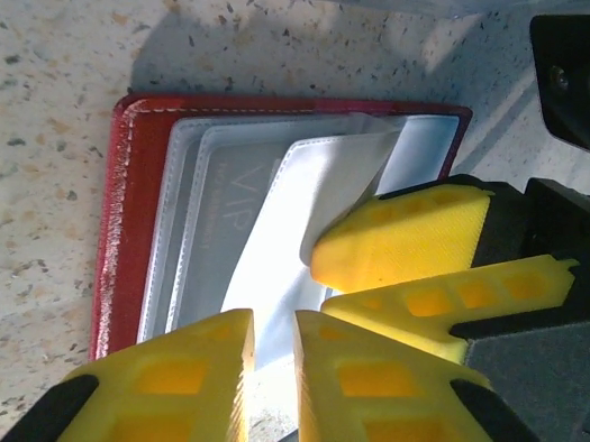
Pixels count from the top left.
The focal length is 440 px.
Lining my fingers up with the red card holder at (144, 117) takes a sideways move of 2.7 centimetres left.
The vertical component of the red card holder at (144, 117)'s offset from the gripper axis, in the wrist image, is 4.2 centimetres up.
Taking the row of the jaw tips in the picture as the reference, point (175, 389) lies below it.
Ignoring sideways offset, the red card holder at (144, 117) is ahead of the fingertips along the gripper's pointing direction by 1.8 centimetres.
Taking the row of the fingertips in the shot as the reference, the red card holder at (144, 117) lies above it.
